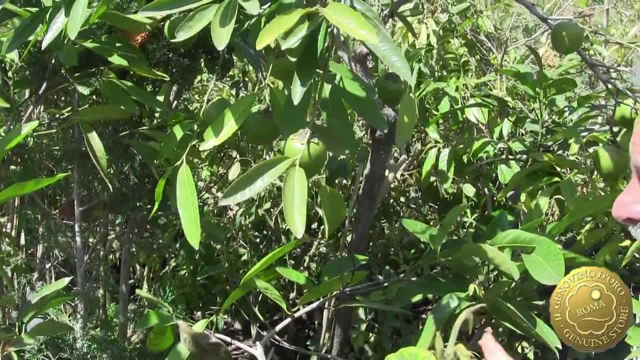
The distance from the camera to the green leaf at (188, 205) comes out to 1.63 m.
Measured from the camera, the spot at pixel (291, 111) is 1.61 m away.
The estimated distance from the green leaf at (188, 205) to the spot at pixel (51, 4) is 0.43 m.
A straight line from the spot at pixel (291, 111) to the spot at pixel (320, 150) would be 0.10 m long.
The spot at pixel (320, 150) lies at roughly 1.56 m from the camera.
